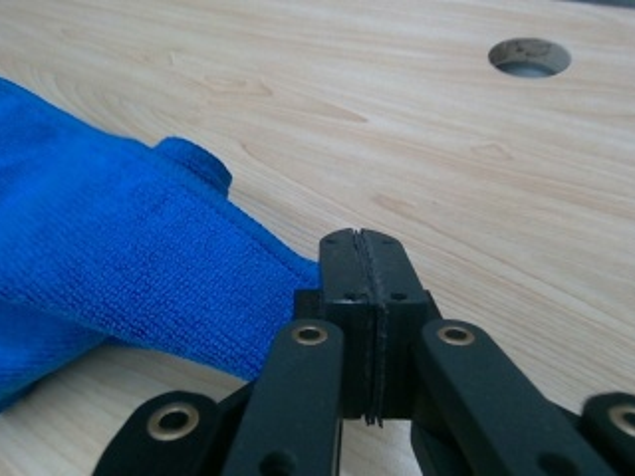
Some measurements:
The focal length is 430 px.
The camera's distance to the spot at (96, 90) is greater than its distance to the spot at (598, 72) by 62 millimeters.
Of the spot at (129, 60) and the spot at (455, 171), the more remote from the camera is the spot at (129, 60).
In camera coordinates, the spot at (546, 137) has a depth of 229 millimeters.
From the look of it, the spot at (86, 82) is 329 millimeters from the camera.
The range from the camera to the spot at (163, 197) is 152 millimeters.
As the crow flies, the spot at (455, 171) to the spot at (129, 60) is 275 millimeters.
